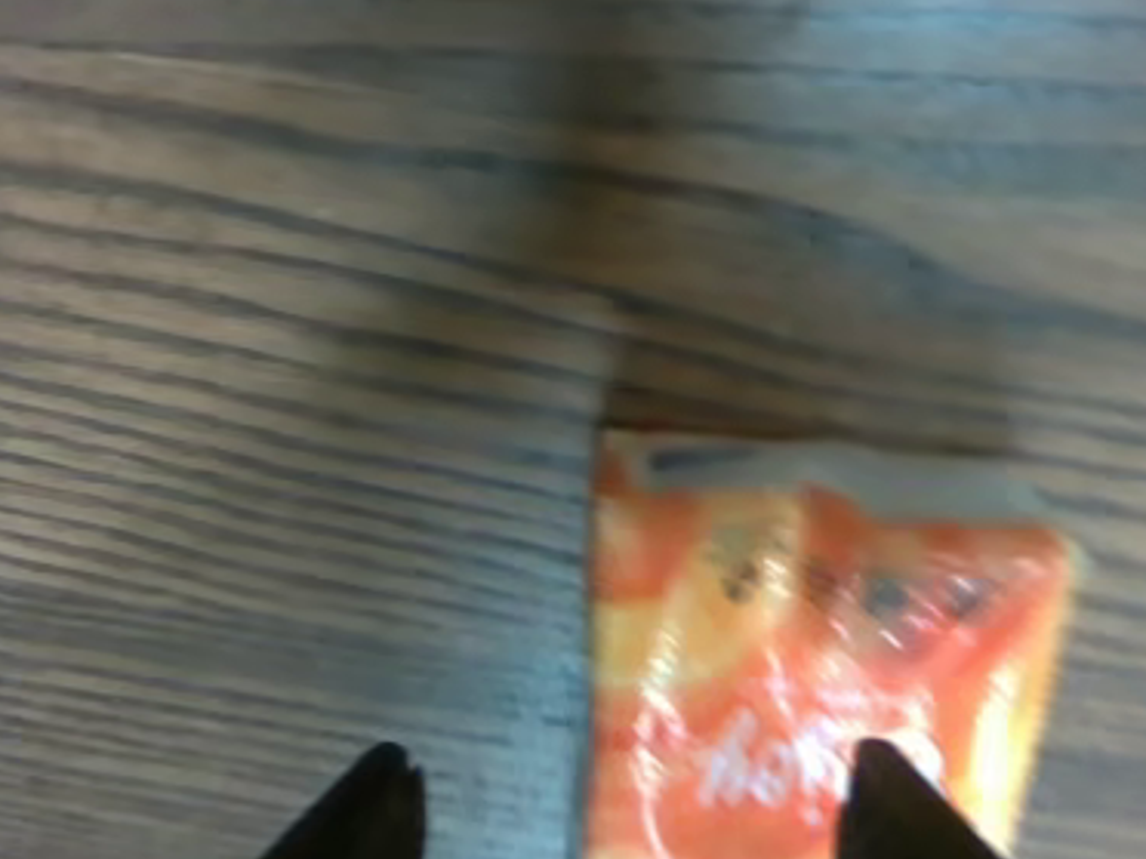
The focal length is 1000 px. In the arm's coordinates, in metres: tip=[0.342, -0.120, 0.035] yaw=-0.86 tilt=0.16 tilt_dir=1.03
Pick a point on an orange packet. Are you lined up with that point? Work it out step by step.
Orange packet: pixel (836, 580)
Going straight down, the gripper lands at: (620, 663)
Offset right in the picture ≈ 0.025 m
Offset up in the picture ≈ 0.012 m
Picture right, in the arm's axes = (cos(yaw), sin(yaw)) = (cos(-0.86), sin(-0.86)) = (0.652, -0.758)
Picture up, in the arm's axes = (-sin(yaw), cos(yaw)) = (0.758, 0.652)
Move = offset right * picture right + offset up * picture up = 0.025 * (0.652, -0.758) + 0.012 * (0.758, 0.652) = (0.025, -0.011) m
New position = tip + move = (0.342, -0.120) + (0.025, -0.011) = (0.367, -0.131) m
Length of the move = sqrt(0.025^2 + (-0.011)^2) = 0.027 m
Lined up (within 0.02 m)? 0.027 >= 0.02, so no
